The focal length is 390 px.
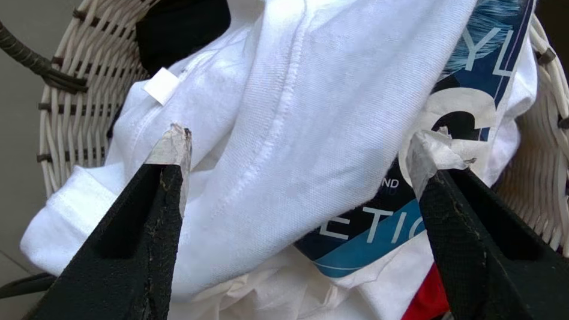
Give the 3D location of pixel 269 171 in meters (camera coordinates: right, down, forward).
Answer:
(-0.006, 0.004, 0.151)

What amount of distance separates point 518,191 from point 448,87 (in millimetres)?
145

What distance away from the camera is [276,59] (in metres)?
0.16

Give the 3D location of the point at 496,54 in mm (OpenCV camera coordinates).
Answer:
(81, -41, 151)

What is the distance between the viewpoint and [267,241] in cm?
14.7

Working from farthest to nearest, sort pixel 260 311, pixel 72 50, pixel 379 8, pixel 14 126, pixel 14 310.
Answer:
pixel 14 126 > pixel 14 310 > pixel 72 50 > pixel 260 311 > pixel 379 8

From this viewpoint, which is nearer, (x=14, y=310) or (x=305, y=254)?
(x=305, y=254)

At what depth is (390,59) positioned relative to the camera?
5.55 inches

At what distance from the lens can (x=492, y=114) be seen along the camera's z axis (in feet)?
0.54

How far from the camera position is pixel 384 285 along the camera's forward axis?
0.22m

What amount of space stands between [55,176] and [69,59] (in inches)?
3.87

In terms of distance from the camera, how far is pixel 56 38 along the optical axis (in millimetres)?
621

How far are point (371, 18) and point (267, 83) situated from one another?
0.157ft

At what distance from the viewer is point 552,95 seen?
221 mm

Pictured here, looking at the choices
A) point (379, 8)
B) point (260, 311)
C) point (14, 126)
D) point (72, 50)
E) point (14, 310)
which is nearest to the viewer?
point (379, 8)

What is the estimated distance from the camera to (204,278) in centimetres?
15.6

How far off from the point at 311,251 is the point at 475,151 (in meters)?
0.08

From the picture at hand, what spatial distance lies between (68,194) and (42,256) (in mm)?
33

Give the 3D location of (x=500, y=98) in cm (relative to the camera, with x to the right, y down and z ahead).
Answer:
(8.7, -2.5, 16.1)

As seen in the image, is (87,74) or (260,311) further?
(87,74)

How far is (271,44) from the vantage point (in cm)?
16.7

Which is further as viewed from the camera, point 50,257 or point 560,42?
point 560,42
